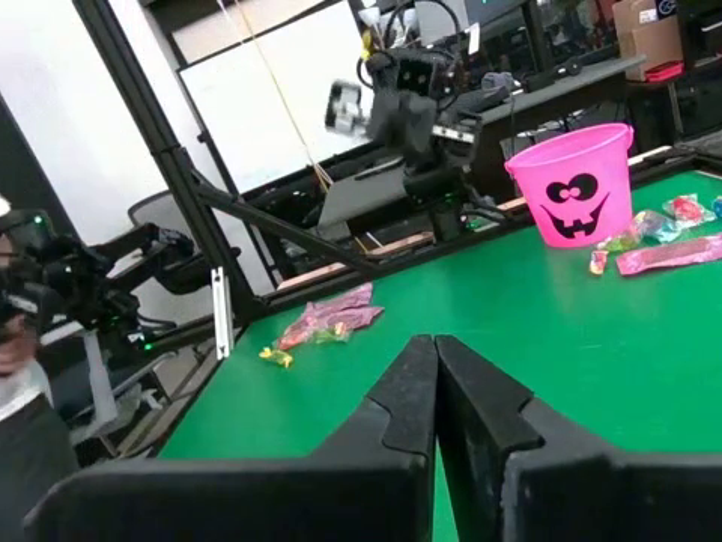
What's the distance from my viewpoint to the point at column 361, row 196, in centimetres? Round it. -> The camera sees the point at column 361, row 196 at a depth of 120 centimetres.
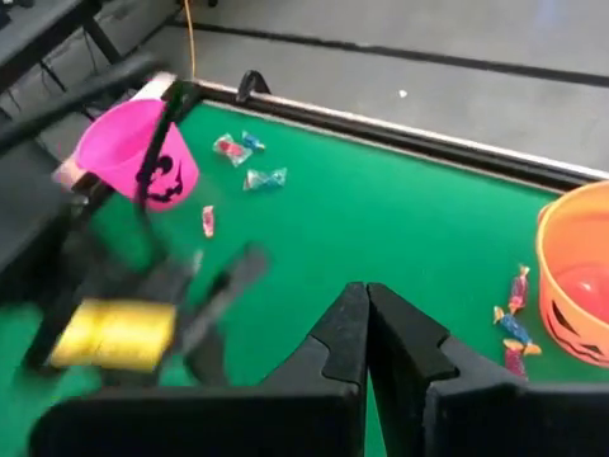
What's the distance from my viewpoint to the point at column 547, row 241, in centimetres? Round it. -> The camera sees the point at column 547, row 241 at a depth of 37 centimetres.
